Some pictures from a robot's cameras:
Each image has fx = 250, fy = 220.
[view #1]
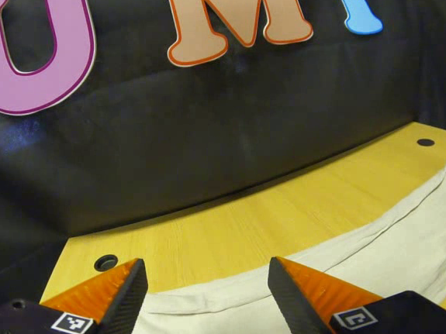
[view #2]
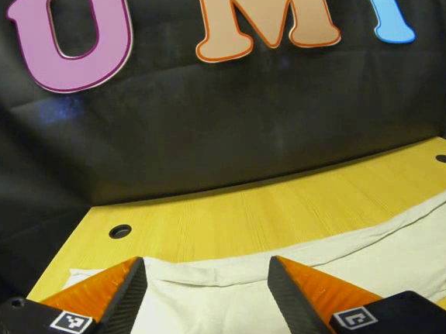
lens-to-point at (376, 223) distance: 0.370 meters.
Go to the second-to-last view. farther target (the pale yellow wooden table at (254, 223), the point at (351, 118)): The point at (351, 118).
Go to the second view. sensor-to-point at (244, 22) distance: 0.392 meters.
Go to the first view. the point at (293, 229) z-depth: 0.412 meters.
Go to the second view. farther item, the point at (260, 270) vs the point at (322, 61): The point at (322, 61).
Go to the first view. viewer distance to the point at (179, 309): 0.283 meters.
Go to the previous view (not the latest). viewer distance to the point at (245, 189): 0.571 meters.
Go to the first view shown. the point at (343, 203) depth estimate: 0.438 meters.
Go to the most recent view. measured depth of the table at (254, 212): 0.497 meters.
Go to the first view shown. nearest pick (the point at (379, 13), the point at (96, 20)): The point at (96, 20).
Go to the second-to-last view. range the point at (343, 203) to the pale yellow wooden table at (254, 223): 0.180 meters.
